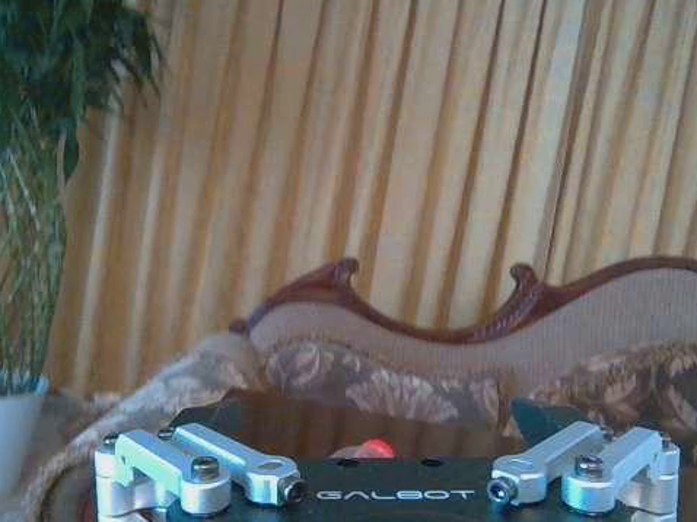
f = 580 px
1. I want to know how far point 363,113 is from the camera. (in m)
Roughly 2.32 metres from the viewpoint.
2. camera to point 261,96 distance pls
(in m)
The camera is 2.32 metres from point 261,96.
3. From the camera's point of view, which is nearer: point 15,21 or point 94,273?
Point 15,21, I think.
